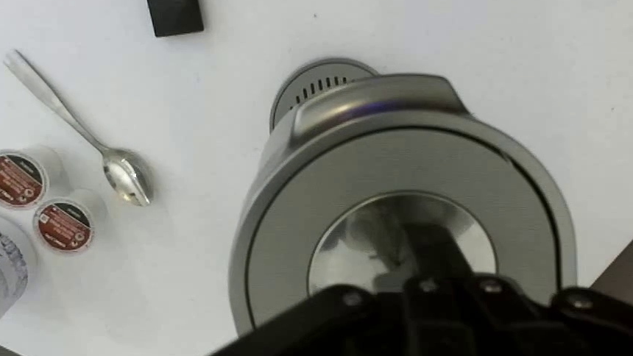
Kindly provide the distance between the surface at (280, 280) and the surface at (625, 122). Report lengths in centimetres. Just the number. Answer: 41.8
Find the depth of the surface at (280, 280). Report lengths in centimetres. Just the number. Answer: 17.7
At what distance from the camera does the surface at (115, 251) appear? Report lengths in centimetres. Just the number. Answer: 49.2
